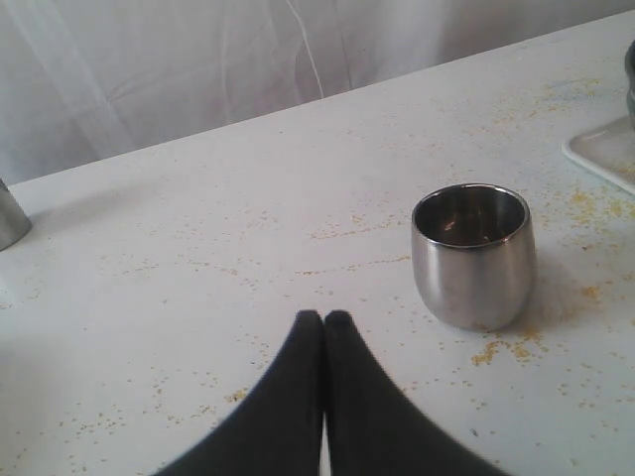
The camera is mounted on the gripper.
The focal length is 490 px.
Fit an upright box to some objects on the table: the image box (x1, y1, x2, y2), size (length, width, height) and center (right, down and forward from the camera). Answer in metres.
- stainless steel cup: [412, 183, 537, 331]; [0.068, 0.063, 0.074]; [0.099, 0.016, 0.312] m

